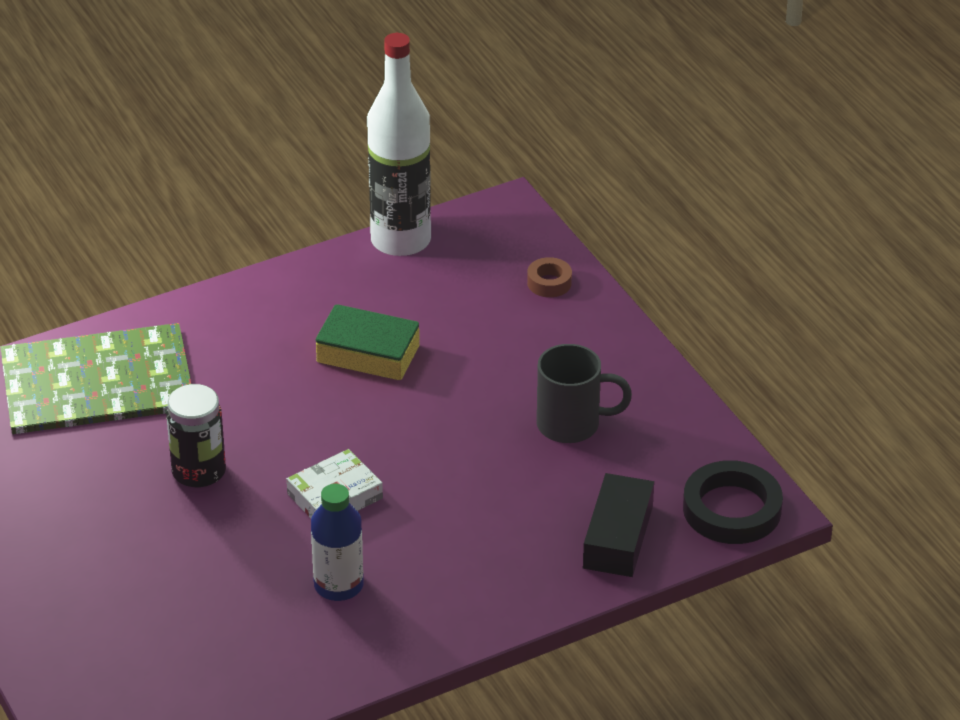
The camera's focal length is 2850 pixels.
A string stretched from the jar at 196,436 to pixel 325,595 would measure 24 cm.
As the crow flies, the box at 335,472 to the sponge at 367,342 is 21 cm.
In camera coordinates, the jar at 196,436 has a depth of 320 cm.
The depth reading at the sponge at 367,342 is 339 cm.
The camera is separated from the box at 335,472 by 324 cm.
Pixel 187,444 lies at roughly 320 cm from the camera.
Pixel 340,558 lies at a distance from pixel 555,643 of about 25 cm.
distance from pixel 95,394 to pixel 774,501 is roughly 81 cm
